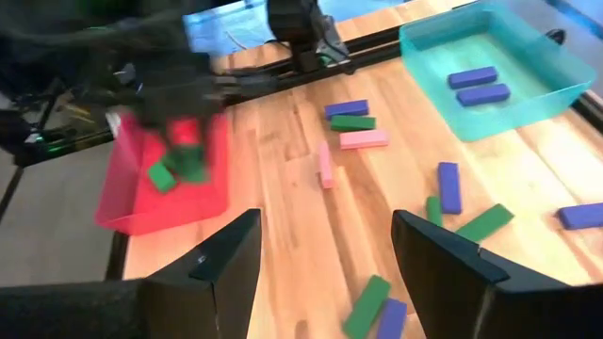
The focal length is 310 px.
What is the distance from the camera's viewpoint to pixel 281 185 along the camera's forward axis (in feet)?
1.603

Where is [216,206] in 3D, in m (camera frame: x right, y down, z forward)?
(-0.136, 0.055, 0.455)

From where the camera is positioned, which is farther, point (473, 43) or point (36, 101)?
point (36, 101)

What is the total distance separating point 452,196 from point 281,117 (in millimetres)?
327

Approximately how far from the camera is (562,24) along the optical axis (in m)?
1.906

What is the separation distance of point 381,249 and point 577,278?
0.215 metres

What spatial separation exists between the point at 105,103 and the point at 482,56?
1.987 feet

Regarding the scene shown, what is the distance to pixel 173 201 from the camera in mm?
508

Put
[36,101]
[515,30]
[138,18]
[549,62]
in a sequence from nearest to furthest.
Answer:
[138,18] < [549,62] < [515,30] < [36,101]

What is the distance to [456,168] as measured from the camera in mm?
430

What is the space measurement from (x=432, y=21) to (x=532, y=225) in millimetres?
396

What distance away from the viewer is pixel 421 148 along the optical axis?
0.478 m

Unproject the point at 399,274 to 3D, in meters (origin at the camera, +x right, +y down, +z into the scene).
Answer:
(0.113, 0.130, 0.378)

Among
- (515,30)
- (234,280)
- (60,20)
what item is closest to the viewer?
(234,280)

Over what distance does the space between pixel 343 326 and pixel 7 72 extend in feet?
8.781

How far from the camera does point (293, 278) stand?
0.401 meters

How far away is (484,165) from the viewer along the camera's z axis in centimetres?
44.1

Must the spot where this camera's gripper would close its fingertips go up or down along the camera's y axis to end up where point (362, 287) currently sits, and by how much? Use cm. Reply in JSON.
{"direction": "down", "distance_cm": 12.7}

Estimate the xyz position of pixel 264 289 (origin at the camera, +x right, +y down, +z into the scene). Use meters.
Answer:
(-0.057, 0.156, 0.399)

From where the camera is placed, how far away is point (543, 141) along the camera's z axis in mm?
444

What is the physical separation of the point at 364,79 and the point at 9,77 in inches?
103.02

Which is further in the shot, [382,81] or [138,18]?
[382,81]

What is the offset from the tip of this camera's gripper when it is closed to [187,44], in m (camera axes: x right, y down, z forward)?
(-0.116, -0.128, 0.156)

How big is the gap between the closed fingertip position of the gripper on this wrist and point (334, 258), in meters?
0.313

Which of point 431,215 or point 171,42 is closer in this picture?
point 171,42

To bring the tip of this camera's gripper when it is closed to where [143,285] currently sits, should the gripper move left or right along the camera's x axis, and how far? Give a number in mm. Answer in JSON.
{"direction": "left", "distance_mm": 31}

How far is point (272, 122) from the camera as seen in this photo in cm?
57.5
